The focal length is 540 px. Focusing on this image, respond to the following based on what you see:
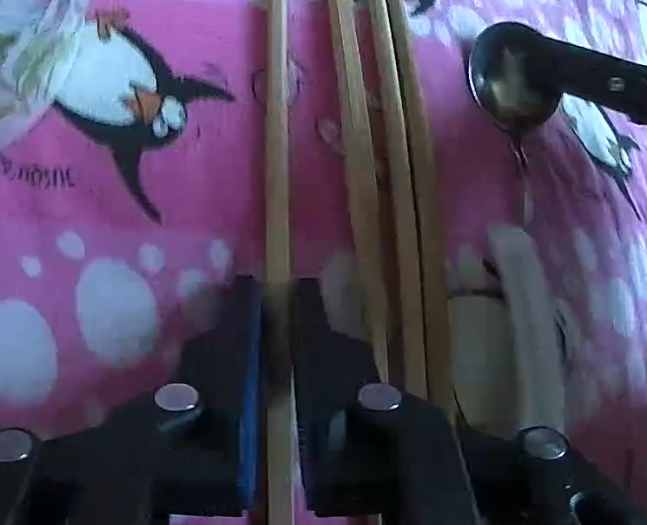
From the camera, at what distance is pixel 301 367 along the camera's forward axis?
0.096 meters

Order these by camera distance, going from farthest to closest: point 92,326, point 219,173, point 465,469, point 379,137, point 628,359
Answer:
point 628,359 > point 379,137 > point 219,173 > point 92,326 > point 465,469

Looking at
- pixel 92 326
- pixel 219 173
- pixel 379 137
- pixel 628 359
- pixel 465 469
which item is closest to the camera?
pixel 465 469

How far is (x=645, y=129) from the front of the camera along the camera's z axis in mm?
222

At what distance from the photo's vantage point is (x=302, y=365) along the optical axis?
0.316ft

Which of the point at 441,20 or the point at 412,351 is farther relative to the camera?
the point at 441,20

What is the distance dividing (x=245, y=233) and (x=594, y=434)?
0.133 metres

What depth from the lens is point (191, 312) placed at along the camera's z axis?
11.8 cm

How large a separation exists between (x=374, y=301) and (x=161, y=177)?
0.201 ft

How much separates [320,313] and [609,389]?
121 millimetres

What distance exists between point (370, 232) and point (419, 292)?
2.0cm

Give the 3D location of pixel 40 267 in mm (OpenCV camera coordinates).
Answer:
(-62, 3, 106)

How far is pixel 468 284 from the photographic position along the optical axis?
15.1 centimetres

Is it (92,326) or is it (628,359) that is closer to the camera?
(92,326)

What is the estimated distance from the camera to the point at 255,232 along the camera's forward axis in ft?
0.423

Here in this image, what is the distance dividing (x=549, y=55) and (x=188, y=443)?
173 mm

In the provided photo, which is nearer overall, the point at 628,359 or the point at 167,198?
the point at 167,198

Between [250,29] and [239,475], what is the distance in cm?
12.1

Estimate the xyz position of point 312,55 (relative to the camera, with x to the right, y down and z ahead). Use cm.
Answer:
(-0.3, -6.1, 14.9)

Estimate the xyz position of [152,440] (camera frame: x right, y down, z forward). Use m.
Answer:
(-0.024, 0.026, 0.072)

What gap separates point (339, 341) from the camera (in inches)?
4.05

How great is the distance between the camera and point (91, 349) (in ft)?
0.350

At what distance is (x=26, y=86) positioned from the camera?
93 millimetres
